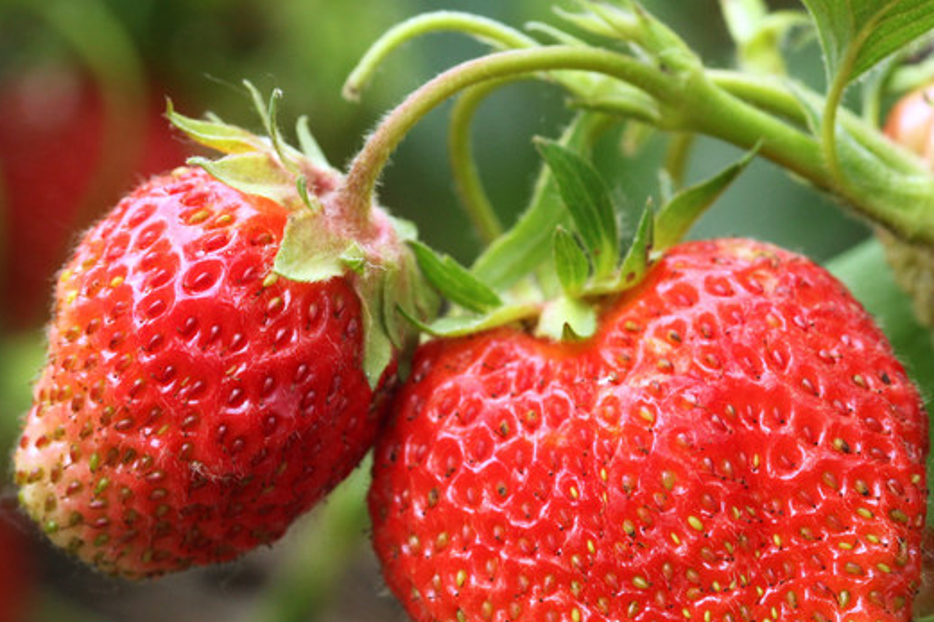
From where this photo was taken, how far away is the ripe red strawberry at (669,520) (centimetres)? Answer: It's roughly 15.3 centimetres from the lens.
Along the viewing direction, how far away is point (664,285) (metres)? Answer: 0.159 metres or so.
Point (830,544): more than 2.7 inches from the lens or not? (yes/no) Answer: Yes
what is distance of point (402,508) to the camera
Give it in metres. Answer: 0.160 metres or so.
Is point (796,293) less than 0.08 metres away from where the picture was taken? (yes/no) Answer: No
